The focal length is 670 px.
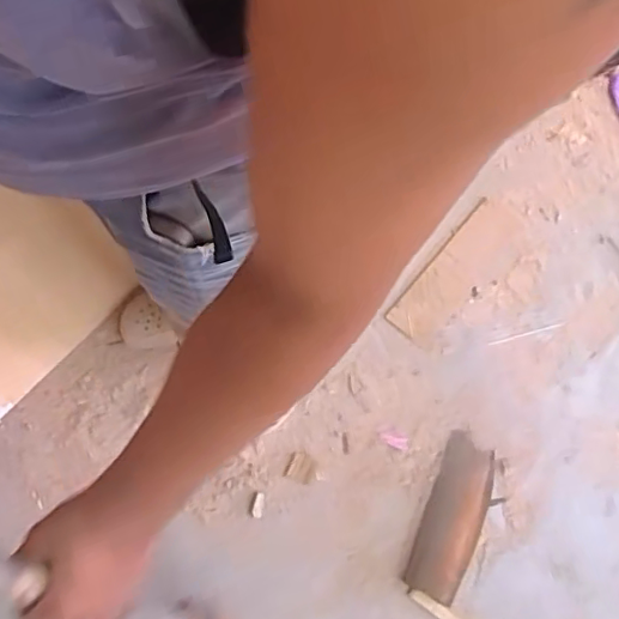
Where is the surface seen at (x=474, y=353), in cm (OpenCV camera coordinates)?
(34.2, 9.2, 138.2)

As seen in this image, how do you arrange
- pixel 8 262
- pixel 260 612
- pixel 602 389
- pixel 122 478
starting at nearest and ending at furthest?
1. pixel 122 478
2. pixel 8 262
3. pixel 260 612
4. pixel 602 389

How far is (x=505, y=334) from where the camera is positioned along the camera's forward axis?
1396 millimetres

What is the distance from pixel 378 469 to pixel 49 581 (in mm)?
886

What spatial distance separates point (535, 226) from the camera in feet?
4.94

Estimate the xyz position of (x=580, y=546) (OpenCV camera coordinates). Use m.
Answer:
(0.514, 0.451, 1.271)

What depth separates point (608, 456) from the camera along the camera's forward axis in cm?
131.5

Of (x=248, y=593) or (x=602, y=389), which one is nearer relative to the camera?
(x=248, y=593)

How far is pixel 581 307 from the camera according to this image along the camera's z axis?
4.582ft

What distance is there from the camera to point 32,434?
4.093 feet

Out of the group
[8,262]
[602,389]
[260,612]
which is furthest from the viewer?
[602,389]

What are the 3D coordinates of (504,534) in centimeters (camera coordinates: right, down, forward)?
(36.7, 42.4, 125.8)

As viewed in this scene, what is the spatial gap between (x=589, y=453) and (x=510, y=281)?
38.3cm

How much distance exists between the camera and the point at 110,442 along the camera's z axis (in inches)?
48.86

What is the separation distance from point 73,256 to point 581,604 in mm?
1119

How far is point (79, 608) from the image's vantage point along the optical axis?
0.47m

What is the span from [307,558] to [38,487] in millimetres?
506

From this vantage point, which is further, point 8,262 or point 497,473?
point 497,473

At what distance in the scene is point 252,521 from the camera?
1.23 m

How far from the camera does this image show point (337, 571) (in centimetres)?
122.5

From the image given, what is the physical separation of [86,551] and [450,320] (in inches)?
42.69

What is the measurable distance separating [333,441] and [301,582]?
0.861ft

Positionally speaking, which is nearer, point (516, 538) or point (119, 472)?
point (119, 472)
